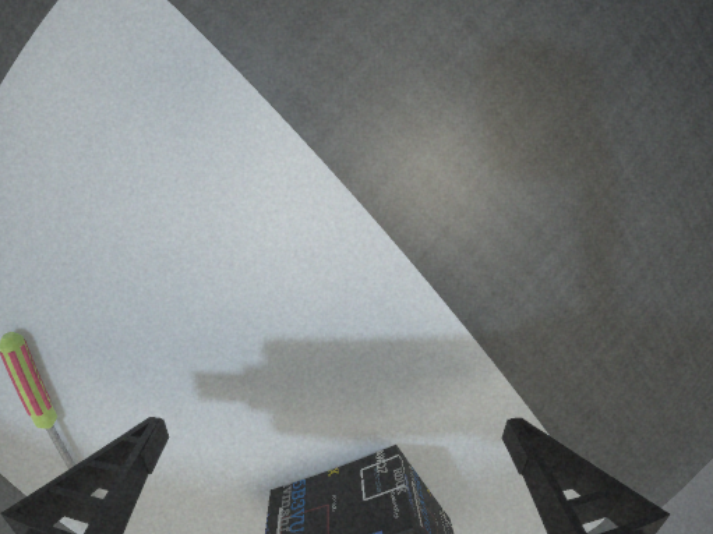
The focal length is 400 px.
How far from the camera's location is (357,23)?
9.8 centimetres

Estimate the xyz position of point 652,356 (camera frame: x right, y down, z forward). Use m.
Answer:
(0.140, 0.042, 0.148)

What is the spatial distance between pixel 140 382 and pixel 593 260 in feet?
0.579

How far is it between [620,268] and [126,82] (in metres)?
0.184

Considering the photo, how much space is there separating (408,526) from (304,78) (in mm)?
142

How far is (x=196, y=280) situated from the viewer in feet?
0.392

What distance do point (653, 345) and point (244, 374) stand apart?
17.8 cm

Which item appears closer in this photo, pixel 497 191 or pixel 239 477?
pixel 497 191

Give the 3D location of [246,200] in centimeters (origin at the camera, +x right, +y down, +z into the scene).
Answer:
(-3.2, -2.0, 11.2)

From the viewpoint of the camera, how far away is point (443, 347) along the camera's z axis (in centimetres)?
13.4

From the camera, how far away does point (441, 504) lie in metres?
0.166

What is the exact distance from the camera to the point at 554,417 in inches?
6.03

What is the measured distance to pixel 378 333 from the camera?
0.130m

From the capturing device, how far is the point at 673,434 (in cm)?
17.4

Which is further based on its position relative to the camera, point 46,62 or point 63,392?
point 63,392

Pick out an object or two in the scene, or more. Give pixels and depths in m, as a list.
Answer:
- screwdriver (31,388): 0.119 m
- box (359,524): 0.119 m

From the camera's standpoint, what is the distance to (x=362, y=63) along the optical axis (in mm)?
102
